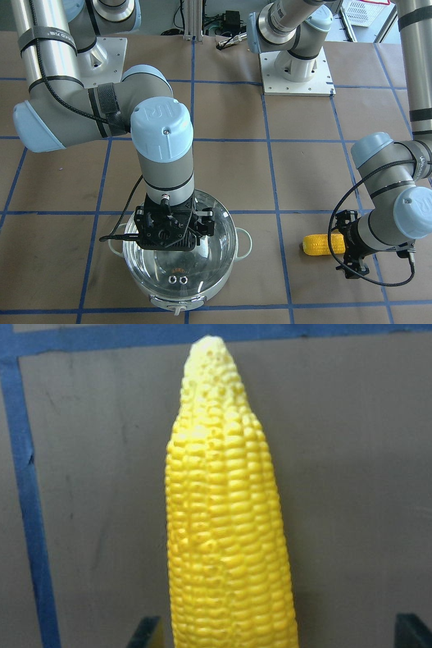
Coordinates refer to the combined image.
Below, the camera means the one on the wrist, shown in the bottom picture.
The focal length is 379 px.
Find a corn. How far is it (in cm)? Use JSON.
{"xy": [228, 552], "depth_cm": 13.2}
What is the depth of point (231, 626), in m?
0.14
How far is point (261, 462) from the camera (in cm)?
13.9
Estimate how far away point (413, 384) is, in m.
0.16
